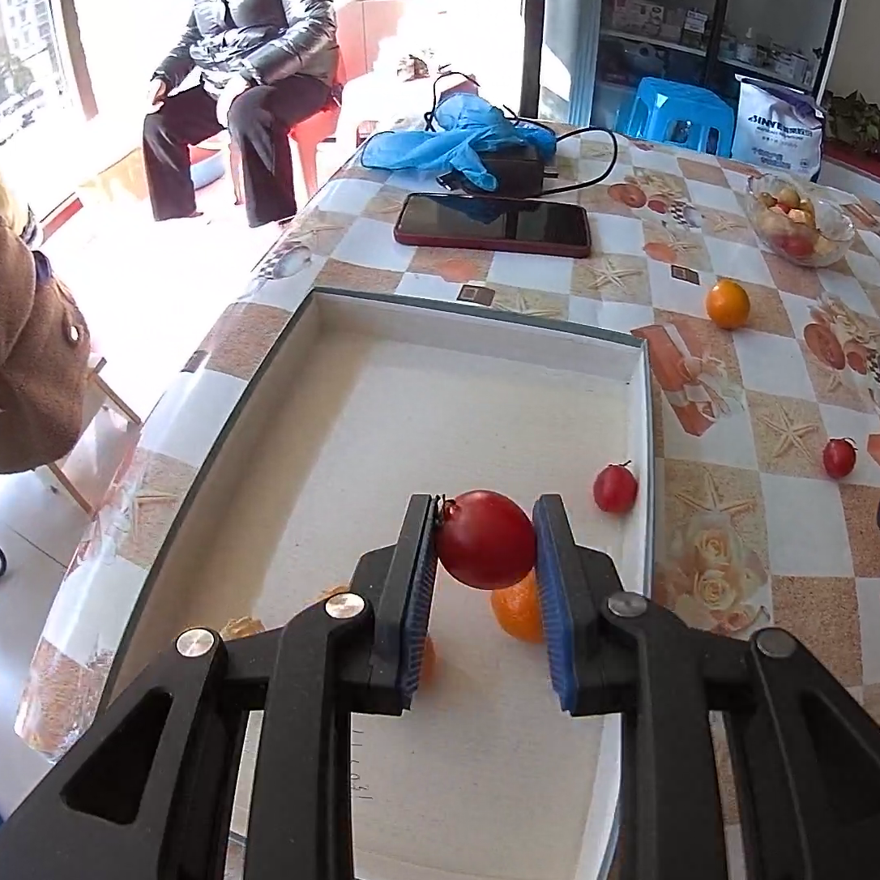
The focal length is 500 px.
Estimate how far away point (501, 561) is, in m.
0.107
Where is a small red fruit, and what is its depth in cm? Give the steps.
Position in the image: (616, 488)
Edge pixels: (616, 464), (616, 516)
Size in the image = 516 − 464 = 52 px
True size ≈ 2.6 cm
Distance from the camera = focal length × true size ÷ size in the image = 500 × 2.6 ÷ 52 = 25.0 cm
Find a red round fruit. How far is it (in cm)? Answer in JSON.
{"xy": [486, 537], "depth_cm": 10.7}
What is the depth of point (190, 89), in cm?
106.6
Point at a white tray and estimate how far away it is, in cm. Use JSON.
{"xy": [478, 329], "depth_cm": 29.4}
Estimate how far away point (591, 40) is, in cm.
132.0
